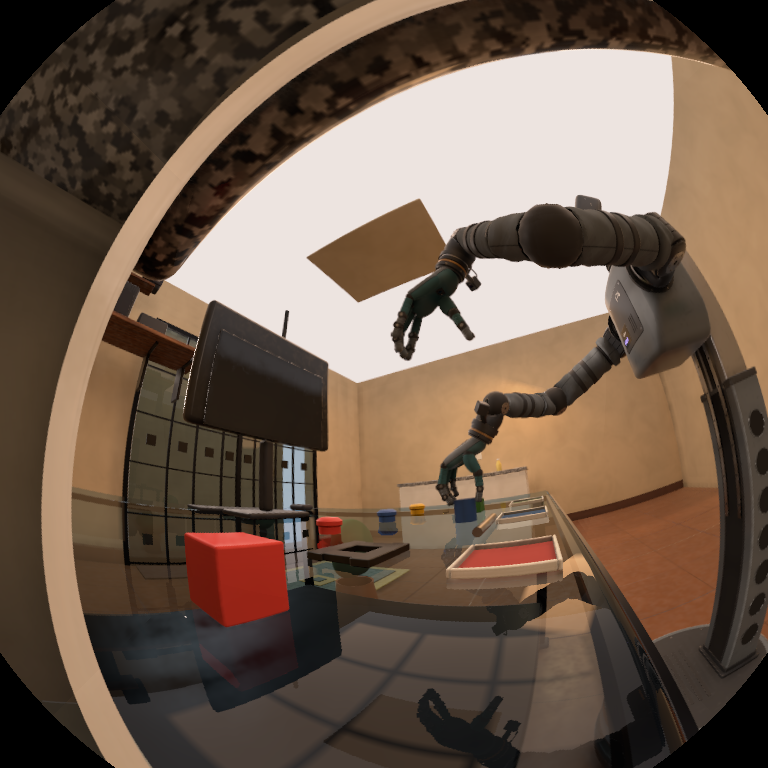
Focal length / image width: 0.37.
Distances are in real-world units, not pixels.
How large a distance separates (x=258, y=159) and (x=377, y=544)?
0.390m

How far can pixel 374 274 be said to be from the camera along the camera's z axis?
2.756 m

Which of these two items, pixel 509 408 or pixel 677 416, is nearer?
pixel 509 408

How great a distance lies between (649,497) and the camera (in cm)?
244.2

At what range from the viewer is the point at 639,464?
2683 millimetres

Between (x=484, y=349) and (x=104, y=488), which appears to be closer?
(x=104, y=488)

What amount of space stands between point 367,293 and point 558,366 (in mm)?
3025

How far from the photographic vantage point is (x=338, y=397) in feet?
16.242

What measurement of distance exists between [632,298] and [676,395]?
4.065 m

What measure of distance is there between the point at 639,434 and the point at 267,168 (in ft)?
15.193

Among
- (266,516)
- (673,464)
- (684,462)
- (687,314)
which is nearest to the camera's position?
(687,314)

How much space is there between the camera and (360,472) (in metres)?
4.955

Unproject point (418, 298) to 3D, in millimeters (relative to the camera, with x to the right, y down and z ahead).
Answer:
(60, -149, 475)

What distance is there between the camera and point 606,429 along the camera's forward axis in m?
3.106

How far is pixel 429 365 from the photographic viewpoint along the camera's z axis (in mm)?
4906

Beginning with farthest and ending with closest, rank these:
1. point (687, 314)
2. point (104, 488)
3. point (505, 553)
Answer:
1. point (104, 488)
2. point (687, 314)
3. point (505, 553)

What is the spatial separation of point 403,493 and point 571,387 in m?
3.237

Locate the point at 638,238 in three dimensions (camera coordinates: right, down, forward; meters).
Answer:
(0.331, -0.189, 0.225)

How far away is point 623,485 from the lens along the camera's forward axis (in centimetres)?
273.5

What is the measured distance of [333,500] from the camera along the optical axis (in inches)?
162.57

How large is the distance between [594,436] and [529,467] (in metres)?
1.073

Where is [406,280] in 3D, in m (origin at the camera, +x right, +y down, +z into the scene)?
(0.240, -1.103, 2.868)

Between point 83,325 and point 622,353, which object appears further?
point 622,353
